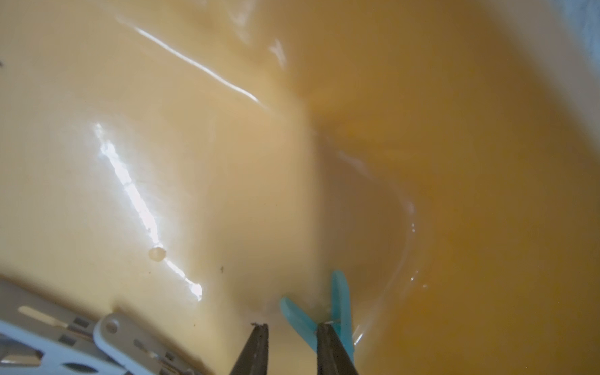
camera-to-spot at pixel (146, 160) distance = 8cm
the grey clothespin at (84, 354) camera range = 8cm
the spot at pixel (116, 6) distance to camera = 7cm
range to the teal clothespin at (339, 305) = 11cm
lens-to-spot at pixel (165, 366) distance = 9cm
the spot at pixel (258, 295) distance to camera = 10cm
